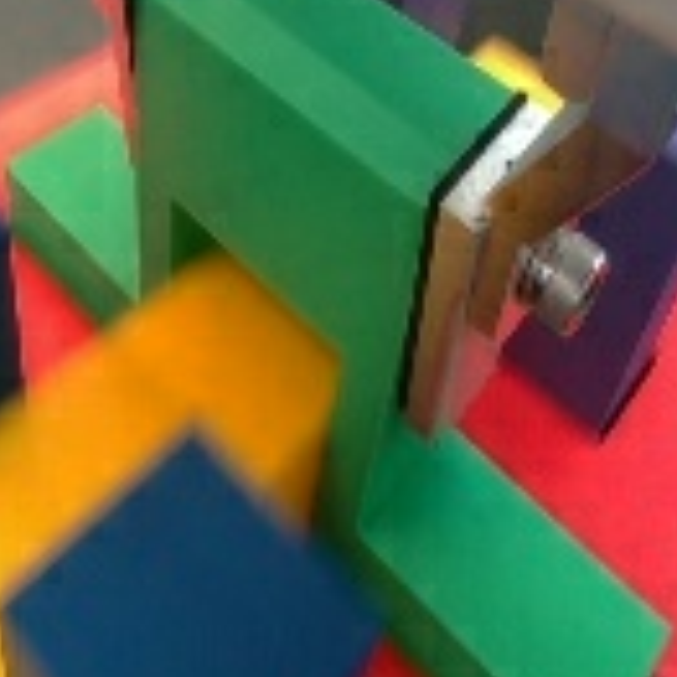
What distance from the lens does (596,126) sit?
98 mm

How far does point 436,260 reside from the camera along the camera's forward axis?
0.11 metres

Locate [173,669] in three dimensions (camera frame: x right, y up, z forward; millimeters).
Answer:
(-17, -25, 80)

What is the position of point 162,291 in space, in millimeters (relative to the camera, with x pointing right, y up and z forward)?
(-35, 7, 157)

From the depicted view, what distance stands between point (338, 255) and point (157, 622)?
0.175ft

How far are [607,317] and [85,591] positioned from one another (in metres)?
0.13

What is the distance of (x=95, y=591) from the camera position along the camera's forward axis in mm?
83

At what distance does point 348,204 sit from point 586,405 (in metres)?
0.09

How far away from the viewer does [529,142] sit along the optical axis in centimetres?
11.8

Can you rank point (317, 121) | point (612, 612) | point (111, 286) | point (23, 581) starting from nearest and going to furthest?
1. point (23, 581)
2. point (317, 121)
3. point (612, 612)
4. point (111, 286)

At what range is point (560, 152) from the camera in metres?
0.10

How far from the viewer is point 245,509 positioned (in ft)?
0.30

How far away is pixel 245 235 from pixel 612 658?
0.08m

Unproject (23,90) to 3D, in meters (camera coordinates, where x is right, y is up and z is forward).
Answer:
(-0.128, 0.076, 0.321)

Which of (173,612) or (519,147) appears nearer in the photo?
(173,612)

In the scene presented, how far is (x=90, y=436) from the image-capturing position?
128 mm

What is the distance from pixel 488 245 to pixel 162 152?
0.06 m

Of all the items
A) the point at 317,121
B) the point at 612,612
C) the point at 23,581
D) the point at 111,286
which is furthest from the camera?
the point at 111,286

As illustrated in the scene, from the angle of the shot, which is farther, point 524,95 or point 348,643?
point 524,95

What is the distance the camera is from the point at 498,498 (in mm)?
152

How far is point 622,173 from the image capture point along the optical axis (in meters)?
0.10

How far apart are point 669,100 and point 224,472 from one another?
0.06m

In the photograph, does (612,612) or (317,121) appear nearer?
(317,121)
